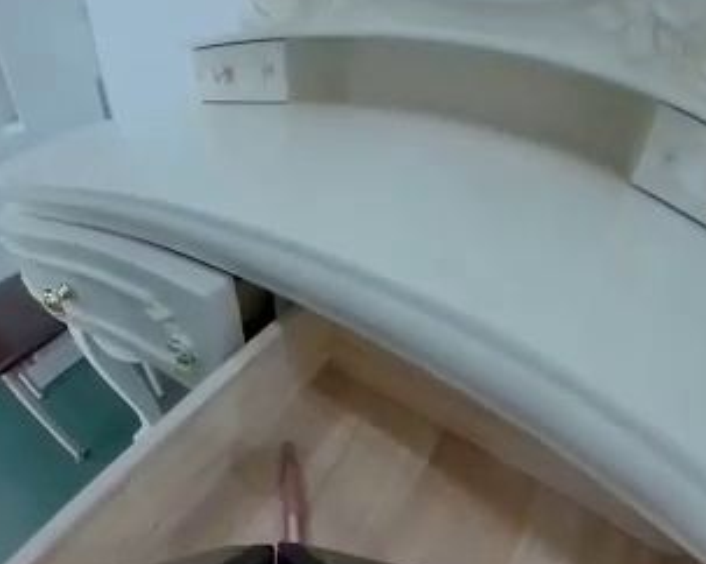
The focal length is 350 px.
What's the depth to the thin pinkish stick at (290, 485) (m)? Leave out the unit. 0.196
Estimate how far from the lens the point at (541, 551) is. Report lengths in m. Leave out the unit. 0.176
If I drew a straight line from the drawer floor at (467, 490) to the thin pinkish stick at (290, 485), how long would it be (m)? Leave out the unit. 0.122
